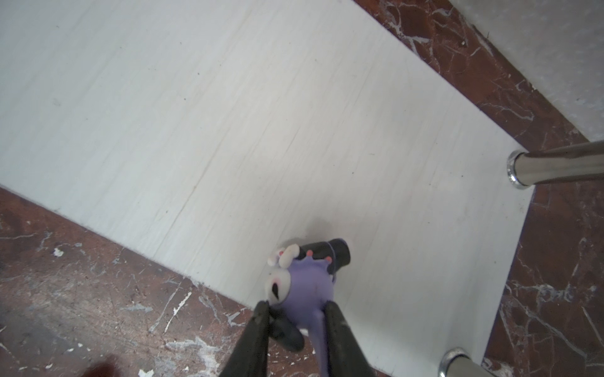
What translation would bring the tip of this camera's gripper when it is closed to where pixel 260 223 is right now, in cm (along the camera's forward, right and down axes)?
(3.1, -1.9, -3.2)

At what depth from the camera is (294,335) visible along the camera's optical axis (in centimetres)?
8.1

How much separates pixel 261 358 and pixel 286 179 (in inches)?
3.28

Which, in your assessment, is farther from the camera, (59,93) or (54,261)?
(54,261)

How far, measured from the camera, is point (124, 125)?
0.366 ft

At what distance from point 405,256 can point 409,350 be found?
59 mm

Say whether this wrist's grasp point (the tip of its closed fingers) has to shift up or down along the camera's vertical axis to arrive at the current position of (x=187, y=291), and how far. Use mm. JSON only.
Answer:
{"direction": "down", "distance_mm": 26}

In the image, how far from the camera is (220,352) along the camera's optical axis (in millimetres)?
176

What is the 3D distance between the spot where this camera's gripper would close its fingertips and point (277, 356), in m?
0.13

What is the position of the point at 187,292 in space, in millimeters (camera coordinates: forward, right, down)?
(173, -86, 78)

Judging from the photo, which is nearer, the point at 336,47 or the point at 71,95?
the point at 71,95

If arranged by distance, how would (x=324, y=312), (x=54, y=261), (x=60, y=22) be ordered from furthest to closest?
1. (x=54, y=261)
2. (x=60, y=22)
3. (x=324, y=312)

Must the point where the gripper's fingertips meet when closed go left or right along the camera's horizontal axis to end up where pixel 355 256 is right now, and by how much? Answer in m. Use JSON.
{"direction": "right", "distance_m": 0.041}

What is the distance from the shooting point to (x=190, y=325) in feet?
0.56

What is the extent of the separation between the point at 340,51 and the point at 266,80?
56 mm

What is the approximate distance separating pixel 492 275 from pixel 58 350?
1.069 ft

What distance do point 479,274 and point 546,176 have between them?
0.286 feet

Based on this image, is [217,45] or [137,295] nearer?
[217,45]

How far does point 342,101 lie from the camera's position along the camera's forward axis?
14.3cm

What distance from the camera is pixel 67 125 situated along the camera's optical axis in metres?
0.11

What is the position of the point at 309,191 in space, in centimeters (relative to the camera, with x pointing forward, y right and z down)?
(13.3, 1.0, 0.1)

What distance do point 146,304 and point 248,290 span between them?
103 millimetres

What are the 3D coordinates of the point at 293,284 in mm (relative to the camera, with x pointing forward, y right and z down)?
(88, 0, 37)

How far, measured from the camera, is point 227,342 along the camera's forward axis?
0.18 meters

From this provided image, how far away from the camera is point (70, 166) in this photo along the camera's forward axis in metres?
0.10

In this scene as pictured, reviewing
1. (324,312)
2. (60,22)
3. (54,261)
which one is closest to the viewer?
(324,312)

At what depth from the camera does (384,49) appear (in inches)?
6.04
